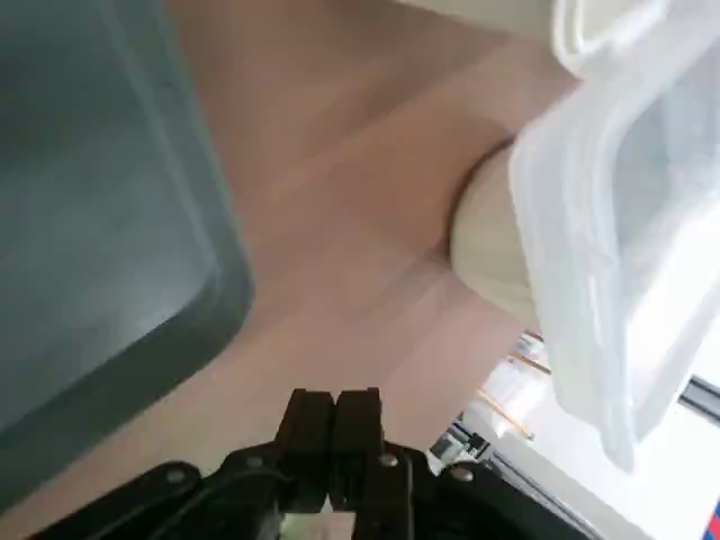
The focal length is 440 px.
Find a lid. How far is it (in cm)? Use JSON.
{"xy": [650, 300], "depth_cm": 23.7}
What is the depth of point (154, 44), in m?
0.13
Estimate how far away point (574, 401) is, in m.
0.17
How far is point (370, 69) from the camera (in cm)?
20.3
